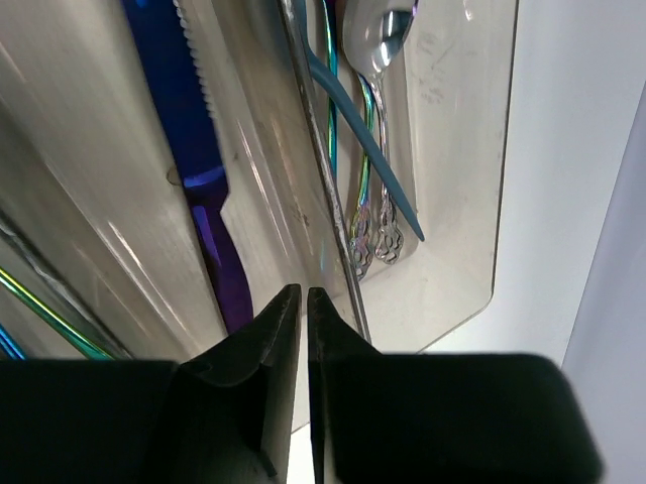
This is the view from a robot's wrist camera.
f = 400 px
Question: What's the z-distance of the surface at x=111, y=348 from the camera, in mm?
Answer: Approx. 180 millimeters

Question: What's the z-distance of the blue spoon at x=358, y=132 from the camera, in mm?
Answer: Approx. 170 millimeters

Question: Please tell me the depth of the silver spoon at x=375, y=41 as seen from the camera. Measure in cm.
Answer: Approx. 15.0 centimeters

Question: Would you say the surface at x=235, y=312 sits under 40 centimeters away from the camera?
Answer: Yes

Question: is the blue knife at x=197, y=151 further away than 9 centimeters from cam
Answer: Yes

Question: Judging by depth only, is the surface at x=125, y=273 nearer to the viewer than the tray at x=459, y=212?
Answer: Yes

